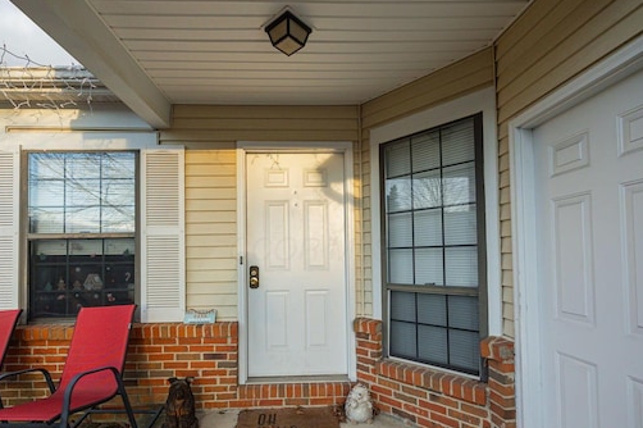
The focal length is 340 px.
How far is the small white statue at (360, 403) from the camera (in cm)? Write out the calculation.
Endpoints: (358, 383), (358, 423)
Physical size ≈ 30.2 cm
Apparent size = 423 - 383 = 40 px
Distance = focal length * physical size / apparent size = 340 * 30.2 / 40 = 256.7 cm
